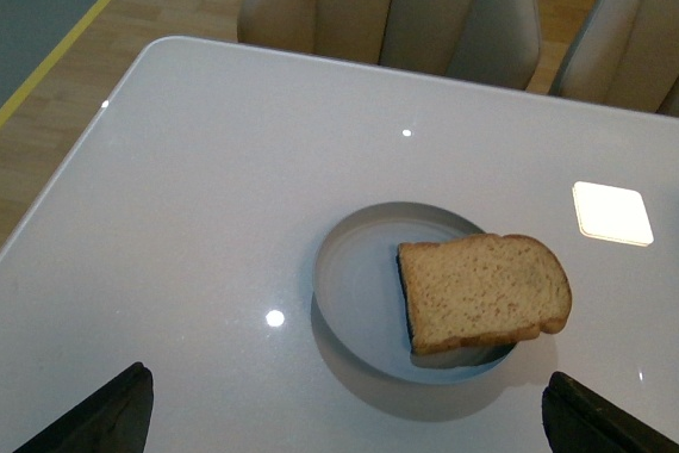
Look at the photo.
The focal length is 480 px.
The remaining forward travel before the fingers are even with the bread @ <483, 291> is 291 millimeters.
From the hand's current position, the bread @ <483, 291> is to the right.
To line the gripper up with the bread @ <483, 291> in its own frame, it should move 155 millimeters to the right and 152 millimeters down.
